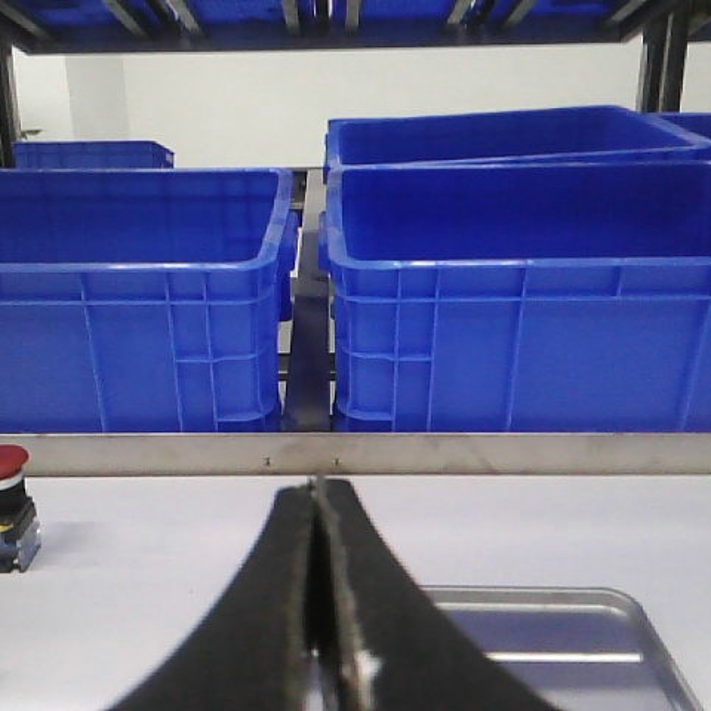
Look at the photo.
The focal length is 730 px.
[request] From the tips of the fingers, how far forward along the approach axis is the tray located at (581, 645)? A rough figure will do.
[reply] about 217 millimeters
[request] What lateral offset do the fingertips have to make up to be aligned with the tray? A rough figure will do.
[reply] right: 146 millimeters
[request] Vertically, in the gripper's view, how far is the tray from the jaws' center line? A rough figure will do.
[reply] down: 223 millimeters
